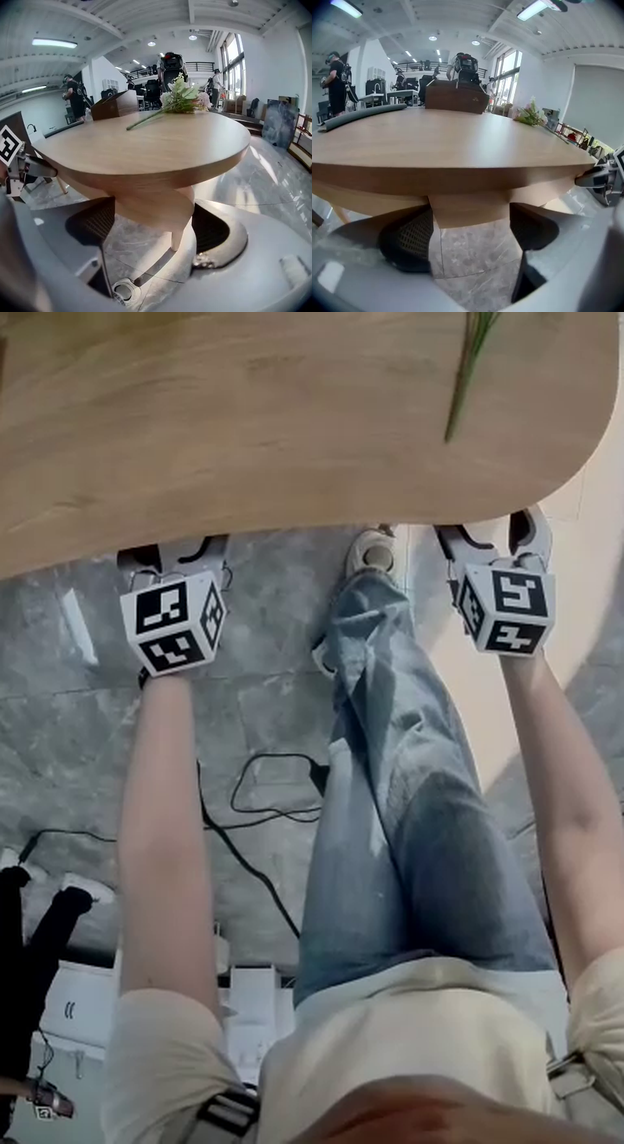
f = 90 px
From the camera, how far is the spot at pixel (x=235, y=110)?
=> Close to 2389 millimeters.
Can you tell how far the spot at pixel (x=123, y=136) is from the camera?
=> About 101 millimeters from the camera.
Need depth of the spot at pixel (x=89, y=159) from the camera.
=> Maybe 61 millimeters.
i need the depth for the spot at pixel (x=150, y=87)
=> 2769 millimeters from the camera.
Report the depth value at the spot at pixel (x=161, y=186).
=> I'd say 43 millimeters.
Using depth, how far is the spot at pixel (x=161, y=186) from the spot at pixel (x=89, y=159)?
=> Somewhere around 57 millimeters.
